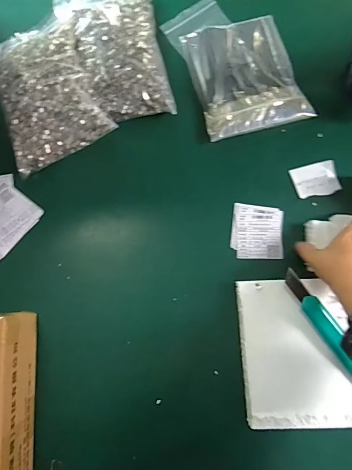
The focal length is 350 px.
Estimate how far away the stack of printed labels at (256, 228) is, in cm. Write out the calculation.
Opposite edges: (256, 205), (256, 260)
Physical size ≈ 7.3 cm
Size in pixels = 260 − 205 = 55 px
Distance = focal length × physical size / size in pixels = 350 × 7.3 / 55 = 46.5 cm
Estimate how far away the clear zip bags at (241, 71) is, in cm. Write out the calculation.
Opposite edges: (231, 23), (262, 130)
Physical size ≈ 16.5 cm
Size in pixels = √((262 − 231)² + (130 − 23)²) = 111 px
Distance = focal length × physical size / size in pixels = 350 × 16.5 / 111 = 52.0 cm
